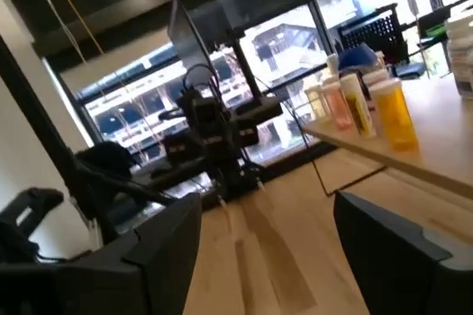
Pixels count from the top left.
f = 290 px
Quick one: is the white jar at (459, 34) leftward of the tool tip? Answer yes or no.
No

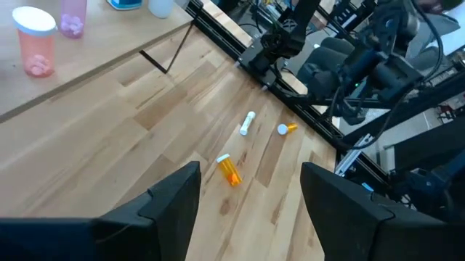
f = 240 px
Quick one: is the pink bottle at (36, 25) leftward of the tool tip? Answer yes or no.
Yes

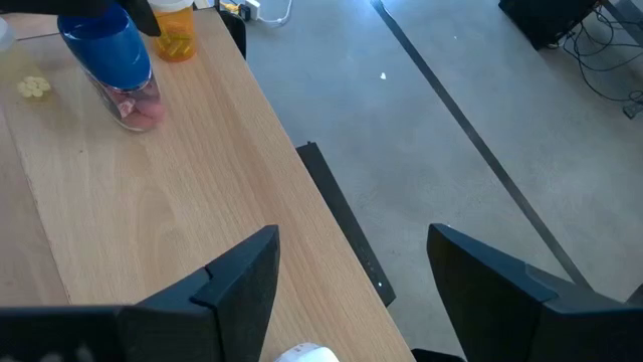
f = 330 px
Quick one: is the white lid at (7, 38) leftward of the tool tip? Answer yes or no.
Yes

